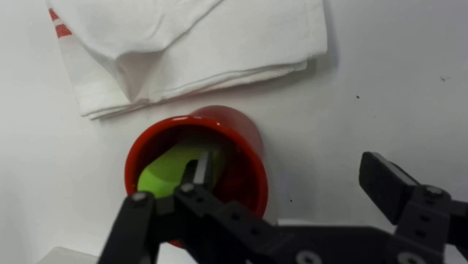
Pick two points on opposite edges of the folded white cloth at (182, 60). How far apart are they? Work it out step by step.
True size ≈ 20.6 cm
Edge pixels: (63, 60), (306, 60)
Size in pixels = 306 - 63 = 243 px
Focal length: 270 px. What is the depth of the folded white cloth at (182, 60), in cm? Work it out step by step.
Distance from the camera = focal length × true size / size in pixels = 270 × 20.6 / 243 = 22.9 cm
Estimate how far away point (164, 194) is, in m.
0.145
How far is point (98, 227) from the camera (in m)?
0.290
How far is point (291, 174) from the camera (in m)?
0.237
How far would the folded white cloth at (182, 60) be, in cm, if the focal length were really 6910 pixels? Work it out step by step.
Distance from the camera = focal length × true size / size in pixels = 6910 × 20.6 / 243 = 585.8 cm
